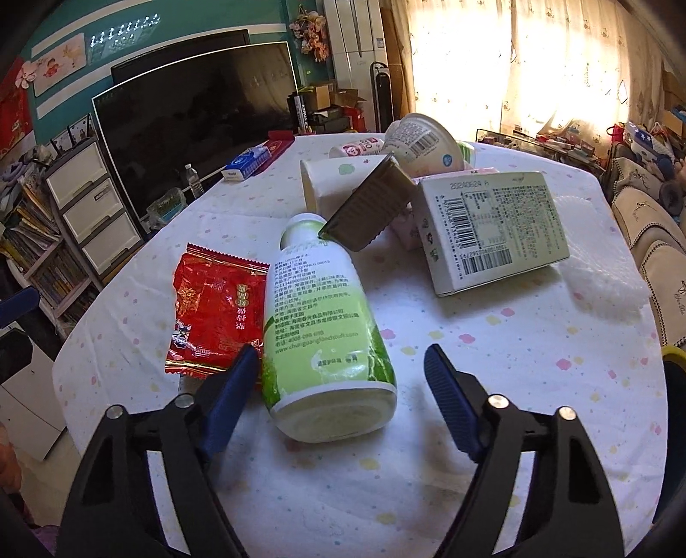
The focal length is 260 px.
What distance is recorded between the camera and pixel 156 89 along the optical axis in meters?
0.946

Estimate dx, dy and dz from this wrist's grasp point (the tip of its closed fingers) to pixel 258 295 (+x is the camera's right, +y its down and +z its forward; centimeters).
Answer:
(-5.7, -2.7, 4.4)

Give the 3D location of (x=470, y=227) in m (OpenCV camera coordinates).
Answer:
(0.085, -0.035, 0.155)

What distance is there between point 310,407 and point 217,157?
184.3cm

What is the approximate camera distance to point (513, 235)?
15.5 centimetres

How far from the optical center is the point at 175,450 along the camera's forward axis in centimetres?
4.9

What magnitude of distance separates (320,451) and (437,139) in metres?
0.268

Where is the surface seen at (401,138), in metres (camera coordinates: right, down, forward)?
(0.060, -0.140, 0.229)

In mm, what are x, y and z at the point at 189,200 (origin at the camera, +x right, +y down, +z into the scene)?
(-881, -469, 1306)

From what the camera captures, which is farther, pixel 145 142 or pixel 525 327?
pixel 145 142

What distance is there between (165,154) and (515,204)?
5.660ft

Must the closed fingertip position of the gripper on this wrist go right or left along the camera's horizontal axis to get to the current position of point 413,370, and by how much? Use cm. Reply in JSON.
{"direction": "right", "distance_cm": 4.1}

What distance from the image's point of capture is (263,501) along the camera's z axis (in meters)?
0.096

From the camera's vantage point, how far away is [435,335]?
154mm

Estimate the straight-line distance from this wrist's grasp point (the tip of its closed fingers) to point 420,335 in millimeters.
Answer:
56

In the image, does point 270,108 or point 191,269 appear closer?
point 191,269

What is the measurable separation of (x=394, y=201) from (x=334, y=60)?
2.688m

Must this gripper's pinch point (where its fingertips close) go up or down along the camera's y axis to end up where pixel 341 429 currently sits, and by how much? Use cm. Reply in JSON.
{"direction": "down", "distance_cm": 2.8}

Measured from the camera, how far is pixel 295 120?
1.809 m

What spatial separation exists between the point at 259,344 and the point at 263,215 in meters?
0.191

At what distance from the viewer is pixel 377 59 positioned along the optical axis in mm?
1777

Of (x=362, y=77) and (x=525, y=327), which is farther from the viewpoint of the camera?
(x=362, y=77)

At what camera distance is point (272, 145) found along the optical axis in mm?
450

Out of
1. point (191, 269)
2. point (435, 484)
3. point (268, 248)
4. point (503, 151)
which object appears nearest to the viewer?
point (435, 484)

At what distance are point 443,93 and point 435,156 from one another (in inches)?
107.35

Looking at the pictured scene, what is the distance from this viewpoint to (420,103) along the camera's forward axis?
225.2 cm

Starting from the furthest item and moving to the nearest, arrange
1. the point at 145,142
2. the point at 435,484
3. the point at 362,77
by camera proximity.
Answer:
the point at 362,77, the point at 145,142, the point at 435,484
